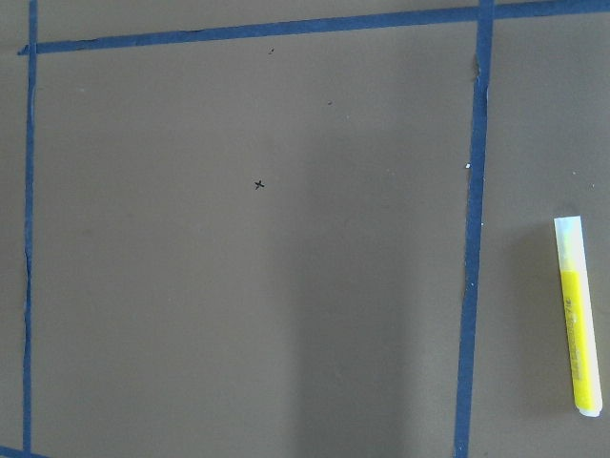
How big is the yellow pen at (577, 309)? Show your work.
Real size ≈ 13.2 cm
Endpoints: (567, 217), (590, 416)
Size in pixels = √((590 − 567)² + (416 − 217)²) = 200 px
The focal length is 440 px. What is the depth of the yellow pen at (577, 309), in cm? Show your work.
Distance from the camera = focal length × real size / size in pixels = 440 × 13.2 / 200 = 29.0 cm
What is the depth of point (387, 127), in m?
0.330
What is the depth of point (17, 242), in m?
0.428
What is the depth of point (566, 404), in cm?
30.3
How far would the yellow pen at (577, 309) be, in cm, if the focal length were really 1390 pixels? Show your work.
Distance from the camera = focal length × real size / size in pixels = 1390 × 13.2 / 200 = 91.7 cm
